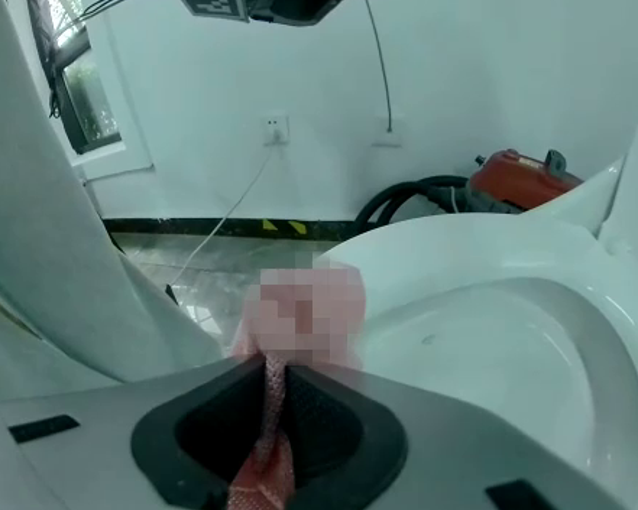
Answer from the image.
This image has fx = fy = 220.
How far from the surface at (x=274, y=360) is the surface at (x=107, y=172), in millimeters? roughly 1187 mm
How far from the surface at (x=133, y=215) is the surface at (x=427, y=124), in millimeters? roughly 1299 mm
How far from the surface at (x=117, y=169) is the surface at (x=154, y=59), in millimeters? roughly 514 mm
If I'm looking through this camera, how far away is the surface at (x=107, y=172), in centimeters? It's roughly 68.0 cm from the lens.
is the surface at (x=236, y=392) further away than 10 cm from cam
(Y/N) N
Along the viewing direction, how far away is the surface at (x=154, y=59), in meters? That's 0.433 m.
